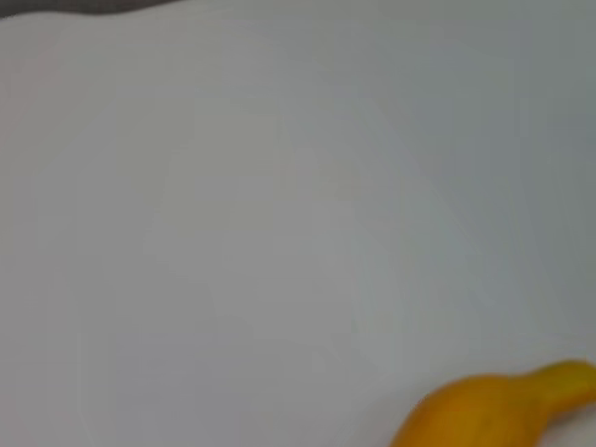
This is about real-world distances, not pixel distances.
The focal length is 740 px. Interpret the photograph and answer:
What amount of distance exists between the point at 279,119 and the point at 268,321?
12.3 cm

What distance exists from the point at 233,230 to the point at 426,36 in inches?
6.70

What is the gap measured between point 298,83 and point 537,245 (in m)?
0.150

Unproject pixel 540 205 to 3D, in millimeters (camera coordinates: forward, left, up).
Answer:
(313, -99, 7)

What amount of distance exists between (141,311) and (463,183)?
0.147 metres

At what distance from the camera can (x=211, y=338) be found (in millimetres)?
273

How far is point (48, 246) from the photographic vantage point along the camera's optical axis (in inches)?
12.24

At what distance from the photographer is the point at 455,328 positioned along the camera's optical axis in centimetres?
27.2

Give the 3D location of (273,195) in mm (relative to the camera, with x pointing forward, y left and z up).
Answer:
(326, 11, 12)

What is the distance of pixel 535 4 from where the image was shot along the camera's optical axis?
423mm

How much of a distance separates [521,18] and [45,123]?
257mm

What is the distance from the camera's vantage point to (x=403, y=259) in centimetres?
29.6

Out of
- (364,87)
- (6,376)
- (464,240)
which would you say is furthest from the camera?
(364,87)

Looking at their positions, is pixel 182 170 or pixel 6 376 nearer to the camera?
pixel 6 376

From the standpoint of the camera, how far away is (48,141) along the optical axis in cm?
36.1

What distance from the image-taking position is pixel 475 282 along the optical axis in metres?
0.286

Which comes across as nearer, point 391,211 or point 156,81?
point 391,211

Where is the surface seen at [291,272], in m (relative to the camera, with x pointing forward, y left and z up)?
(0.294, 0.002, -0.019)

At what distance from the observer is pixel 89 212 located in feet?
1.064

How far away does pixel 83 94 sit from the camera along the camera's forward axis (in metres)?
0.387

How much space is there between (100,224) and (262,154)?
0.080 meters

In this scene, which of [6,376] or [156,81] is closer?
[6,376]

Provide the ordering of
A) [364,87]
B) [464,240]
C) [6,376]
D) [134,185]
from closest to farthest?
[6,376]
[464,240]
[134,185]
[364,87]
